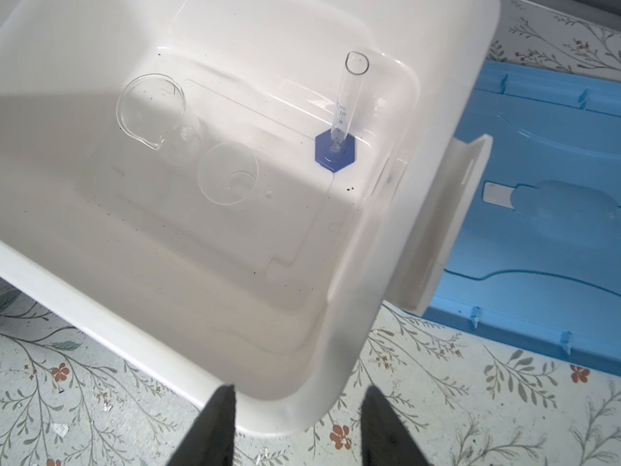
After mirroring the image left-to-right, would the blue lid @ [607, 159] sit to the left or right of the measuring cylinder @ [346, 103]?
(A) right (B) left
B
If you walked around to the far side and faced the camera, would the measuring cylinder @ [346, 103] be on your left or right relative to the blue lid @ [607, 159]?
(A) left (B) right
B
